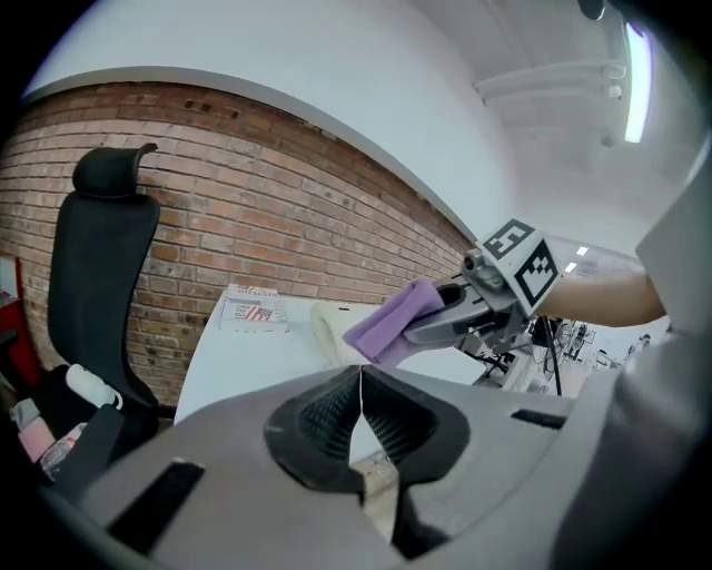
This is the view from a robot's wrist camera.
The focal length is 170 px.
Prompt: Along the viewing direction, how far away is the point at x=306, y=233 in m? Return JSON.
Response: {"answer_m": 0.641}

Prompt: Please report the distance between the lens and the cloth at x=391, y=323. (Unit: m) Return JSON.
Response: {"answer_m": 0.182}

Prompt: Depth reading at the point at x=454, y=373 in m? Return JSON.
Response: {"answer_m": 0.416}

